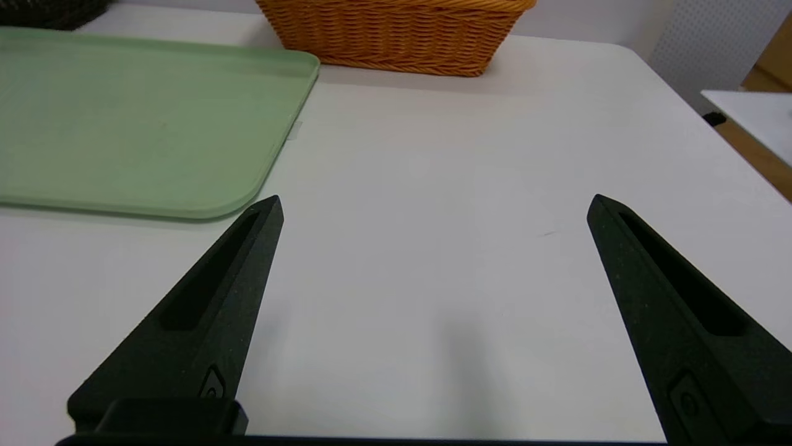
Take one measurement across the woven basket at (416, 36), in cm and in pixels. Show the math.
Physical size ≈ 23.4 cm
Opposite edges: (279, 38), (503, 38)
Size in the image = 503 − 279 = 224 px
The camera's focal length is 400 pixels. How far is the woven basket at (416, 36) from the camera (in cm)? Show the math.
Distance = focal length × physical size ÷ size in the image = 400 × 23.4 ÷ 224 = 41.8 cm
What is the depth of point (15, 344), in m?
0.18
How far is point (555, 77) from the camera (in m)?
0.47
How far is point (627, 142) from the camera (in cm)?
36.6
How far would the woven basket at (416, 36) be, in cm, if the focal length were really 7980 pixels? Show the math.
Distance = focal length × physical size ÷ size in the image = 7980 × 23.4 ÷ 224 = 833.6 cm
